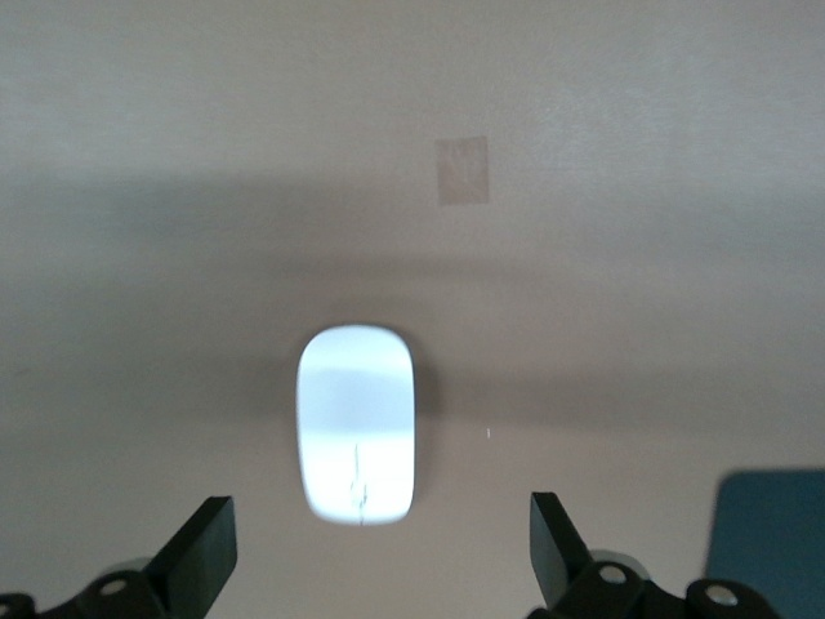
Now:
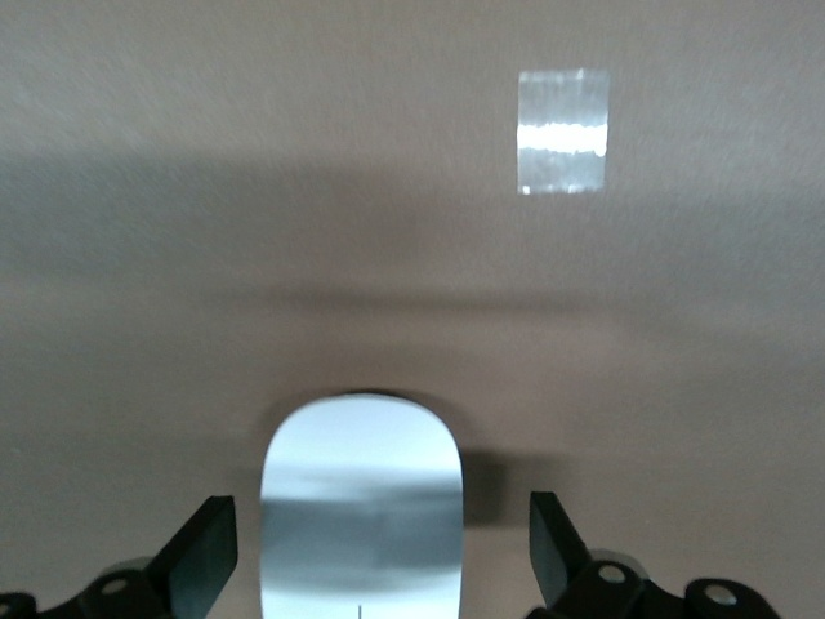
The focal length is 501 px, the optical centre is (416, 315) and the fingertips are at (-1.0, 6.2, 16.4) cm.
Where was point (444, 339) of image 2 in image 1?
[402, 291]
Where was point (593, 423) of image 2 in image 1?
[495, 344]
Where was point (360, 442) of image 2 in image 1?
[354, 353]
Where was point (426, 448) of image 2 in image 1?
[393, 360]
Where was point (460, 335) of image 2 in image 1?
[412, 289]
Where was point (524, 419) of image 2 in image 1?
[452, 342]
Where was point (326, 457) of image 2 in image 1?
[334, 361]
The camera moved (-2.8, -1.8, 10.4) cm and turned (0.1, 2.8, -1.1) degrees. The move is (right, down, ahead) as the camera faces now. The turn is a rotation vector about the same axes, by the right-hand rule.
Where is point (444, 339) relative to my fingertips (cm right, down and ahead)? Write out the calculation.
Match in image 1: (402, 291)
Lens distortion: small
Corrected for the turn = (402, 291) rotated by (-0.1, -2.8, 1.1) degrees = (378, 291)
Shift in x = 378 - 444 = -66 px
Pixels from centre = 378 - 416 = -38 px
Depth = (focal length · move right - pixels from centre · move ahead) / shift = (501 · (-2.8) - (-38) · 10.4) / (-66) = (-1402.8 - (-395.2)) / (-66) = -1007.6 / (-66) = 15.3 cm
Right of the camera = (x - centre x) · depth / focal length = (444 - 416) · 15.3 / 501 = 0.9 cm
Down from the camera = (y - centre y) · depth / focal length = (339 - 315) · 15.3 / 501 = 0.7 cm
Offset = (right, down, depth) - fingertips = (0.9, 0.7, 15.3) - (-1.0, 6.2, 16.4) = (1.9, -5.5, -1.1) cm
Would closing now pinch that exact spot? no
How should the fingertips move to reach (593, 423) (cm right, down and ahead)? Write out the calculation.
Match in image 1: (495, 344)
Lens distortion: small
Corrected for the turn = (495, 344) rotated by (-0.1, -2.8, 1.1) degrees = (470, 346)
Shift in x = 470 - 593 = -123 px
Pixels from centre = 470 - 416 = 54 px
Depth = (focal length · move right - pixels from centre · move ahead) / shift = (501 · (-2.8) - 54 · 10.4) / (-123) = (-1402.8 - 561.6) / (-123) = -1964.4 / (-123) = 16.0 cm
Right of the camera = (x - centre x) · depth / focal length = (593 - 416) · 16.0 / 501 = 5.7 cm
Down from the camera = (y - centre y) · depth / focal length = (423 - 315) · 16.0 / 501 = 3.4 cm
Offset = (right, down, depth) - fingertips = (5.7, 3.4, 16.0) - (-1.0, 6.2, 16.4) = (6.7, -2.8, -0.4) cm
Would closing now pinch that exact spot? no
